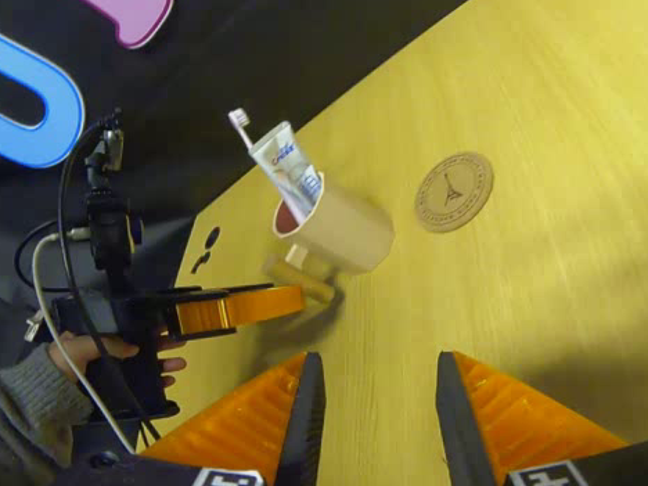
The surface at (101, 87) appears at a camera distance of 615 millimetres.
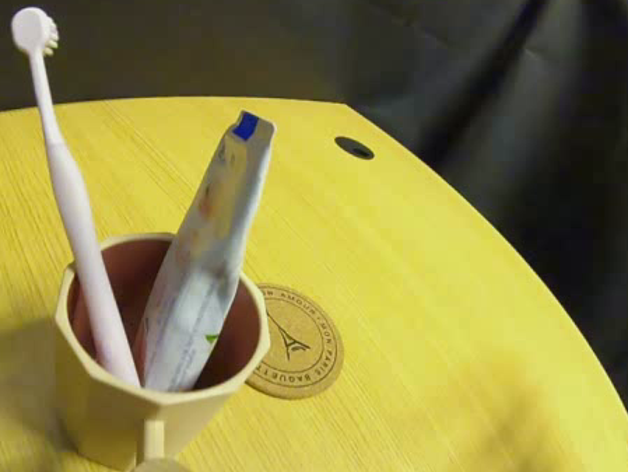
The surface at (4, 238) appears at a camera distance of 238 millimetres.
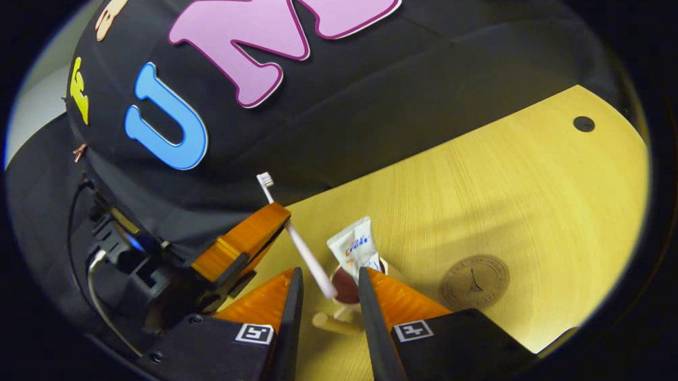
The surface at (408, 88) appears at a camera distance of 332 millimetres.
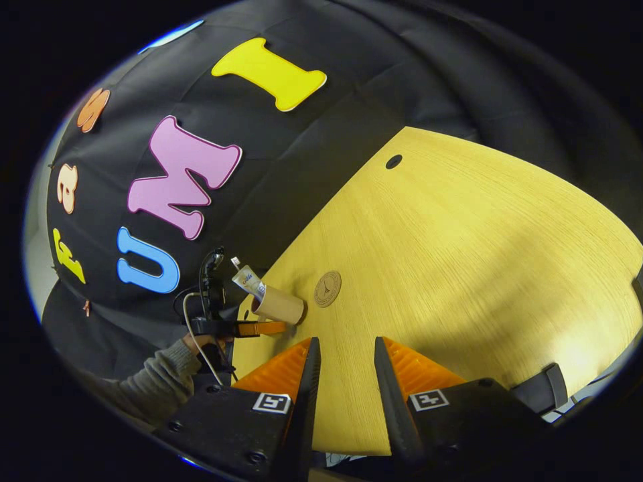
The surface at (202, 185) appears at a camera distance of 537 millimetres.
